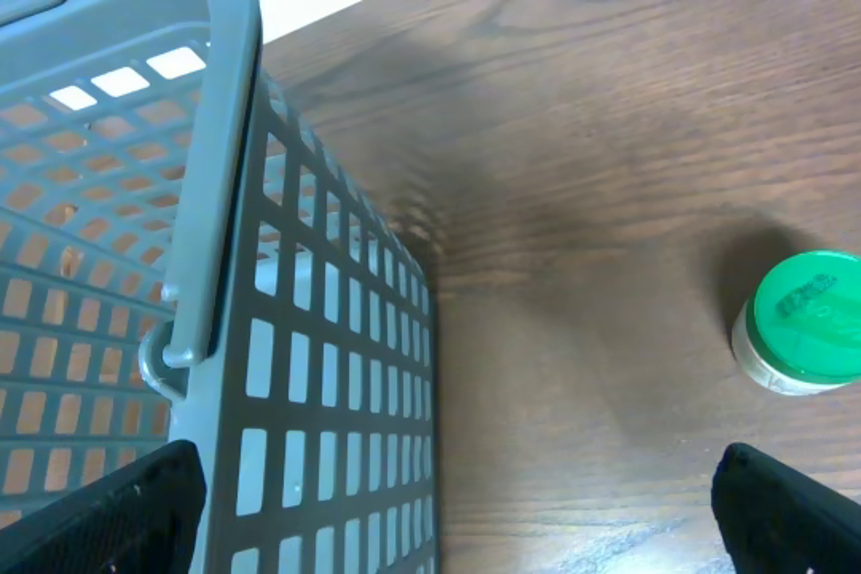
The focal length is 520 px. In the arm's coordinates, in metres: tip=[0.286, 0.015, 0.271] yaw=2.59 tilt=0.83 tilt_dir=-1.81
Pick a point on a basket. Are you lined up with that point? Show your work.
Basket: at (188, 300)
Spot straight below the gripper: (591, 464)
Gap right in the picture ≈ -0.071 m
Gap up in the picture ≈ 0.040 m
Picture right, in the arm's axes = (cos(yaw), sin(yaw)) = (cos(2.59), sin(2.59)) = (-0.852, 0.524)
Picture up, in the arm's axes = (-sin(yaw), cos(yaw)) = (-0.524, -0.852)
Move = gap right · picture right + gap up · picture up = -0.071 · (-0.852, 0.524) + 0.040 · (-0.524, -0.852) = (0.040, -0.071) m
Target = tip + move = (0.286, 0.015) + (0.040, -0.071) = (0.326, -0.056) m
Distance to move = √(0.040² + (-0.071)²) = 0.081 m
Lined up (within 0.02 m)? 0.081 ≥ 0.02, so no
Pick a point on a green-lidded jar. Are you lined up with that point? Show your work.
Green-lidded jar: at (823, 324)
Spot straight below the gripper: (591, 464)
Gap right in the picture ≈ 0.124 m
Gap up in the picture ≈ 0.066 m
Picture right, in the arm's axes = (cos(yaw), sin(yaw)) = (cos(2.59), sin(2.59)) = (-0.852, 0.524)
Picture up, in the arm's axes = (-sin(yaw), cos(yaw)) = (-0.524, -0.852)
Move = gap right · picture right + gap up · picture up = 0.124 · (-0.852, 0.524) + 0.066 · (-0.524, -0.852) = (-0.140, 0.009) m
Target = tip + move = (0.286, 0.015) + (-0.140, 0.009) = (0.146, 0.024) m
Distance to move = √((-0.140)² + 0.009²) = 0.140 m
Lined up (within 0.02 m)? 0.140 ≥ 0.02, so no
